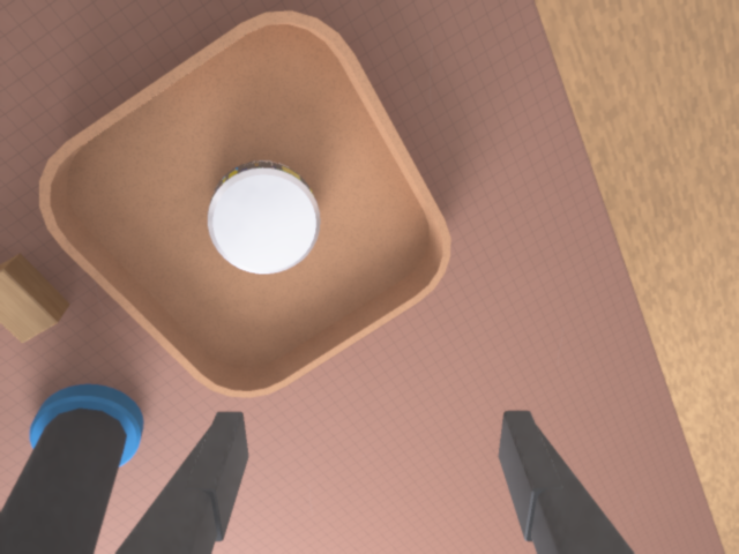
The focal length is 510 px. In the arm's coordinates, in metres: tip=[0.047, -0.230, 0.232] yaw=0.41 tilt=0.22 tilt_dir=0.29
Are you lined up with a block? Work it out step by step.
Block: pixel (28, 299)
Spot straight below the gripper: (302, 214)
Error right in the picture: about -0.207 m
Error up in the picture: about -0.052 m
Picture right, in the arm's axes = (cos(yaw), sin(yaw)) = (cos(0.41), sin(0.41)) = (0.917, 0.399)
Picture up, in the arm's axes = (-sin(yaw), cos(yaw)) = (-0.399, 0.917)
Move = error right * picture right + error up * picture up = -0.207 * (0.917, 0.399) + (-0.052) * (-0.399, 0.917) = (-0.169, -0.130) m
New position = tip + move = (0.047, -0.230) + (-0.169, -0.130) = (-0.122, -0.360) m
Distance to move = sqrt((-0.169)^2 + (-0.130)^2) = 0.213 m
Lined up (within 0.02 m)? 0.213 >= 0.02, so no
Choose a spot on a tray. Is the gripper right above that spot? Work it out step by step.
Tray: pixel (176, 170)
Spot straight below the gripper: (302, 214)
Error right in the picture: about -0.092 m
Error up in the picture: about 0.031 m
Picture right, in the arm's axes = (cos(yaw), sin(yaw)) = (cos(0.41), sin(0.41)) = (0.917, 0.399)
Picture up, in the arm's axes = (-sin(yaw), cos(yaw)) = (-0.399, 0.917)
Move = error right * picture right + error up * picture up = -0.092 * (0.917, 0.399) + 0.031 * (-0.399, 0.917) = (-0.097, -0.008) m
New position = tip + move = (0.047, -0.230) + (-0.097, -0.008) = (-0.050, -0.238) m
Distance to move = sqrt((-0.097)^2 + (-0.008)^2) = 0.097 m
Lined up (within 0.02 m)? 0.097 >= 0.02, so no
